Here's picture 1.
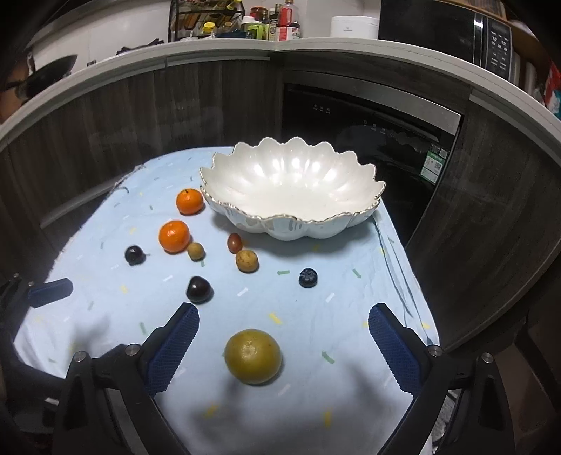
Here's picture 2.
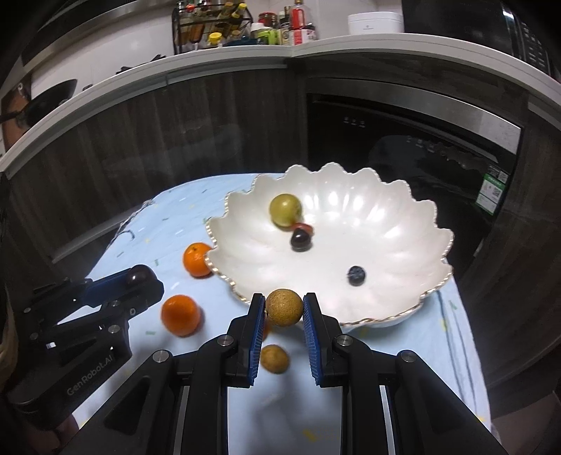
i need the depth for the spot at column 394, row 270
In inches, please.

9.2

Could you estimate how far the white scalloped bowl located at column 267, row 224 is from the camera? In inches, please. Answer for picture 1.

9.2

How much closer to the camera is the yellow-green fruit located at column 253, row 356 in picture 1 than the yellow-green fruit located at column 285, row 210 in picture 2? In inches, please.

5.9

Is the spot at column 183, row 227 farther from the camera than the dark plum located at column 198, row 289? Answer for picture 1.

Yes.

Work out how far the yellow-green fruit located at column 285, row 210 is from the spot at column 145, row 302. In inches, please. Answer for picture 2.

8.4

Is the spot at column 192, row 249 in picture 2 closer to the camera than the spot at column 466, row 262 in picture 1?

Yes.

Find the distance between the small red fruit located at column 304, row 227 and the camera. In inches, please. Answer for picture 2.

11.5

